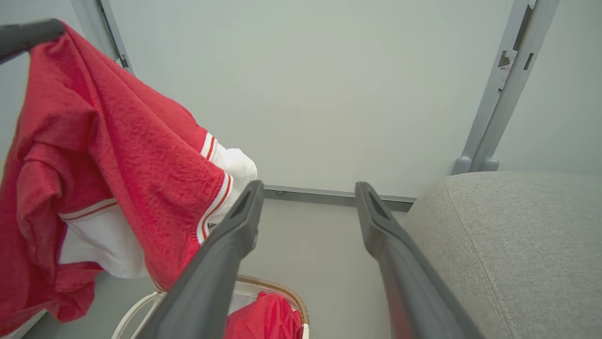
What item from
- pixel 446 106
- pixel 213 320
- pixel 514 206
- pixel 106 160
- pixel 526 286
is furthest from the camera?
pixel 446 106

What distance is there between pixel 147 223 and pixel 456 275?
327mm

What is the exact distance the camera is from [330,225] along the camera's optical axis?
28.90 inches

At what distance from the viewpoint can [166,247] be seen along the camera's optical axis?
18.8cm

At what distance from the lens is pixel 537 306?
196 mm

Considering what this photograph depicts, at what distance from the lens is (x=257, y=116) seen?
669 mm

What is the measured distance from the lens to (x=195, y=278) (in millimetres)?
63

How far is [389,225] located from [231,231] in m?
0.056

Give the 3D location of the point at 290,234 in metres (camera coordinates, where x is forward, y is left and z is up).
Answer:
(0.712, 0.032, -0.204)

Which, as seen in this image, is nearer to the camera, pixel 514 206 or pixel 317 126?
pixel 514 206

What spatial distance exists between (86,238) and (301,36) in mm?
541

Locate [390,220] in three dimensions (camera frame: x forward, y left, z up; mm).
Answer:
(85, -33, -19)

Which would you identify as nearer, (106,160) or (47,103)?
(47,103)

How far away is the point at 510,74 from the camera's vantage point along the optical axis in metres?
0.499

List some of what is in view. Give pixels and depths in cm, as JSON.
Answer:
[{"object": "basket", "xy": [282, 286], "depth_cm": 41.7}, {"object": "garment", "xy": [117, 156], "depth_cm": 16.5}]

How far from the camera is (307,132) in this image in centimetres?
66.6

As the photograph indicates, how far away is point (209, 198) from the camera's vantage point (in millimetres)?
194

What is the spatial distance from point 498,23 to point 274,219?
756mm
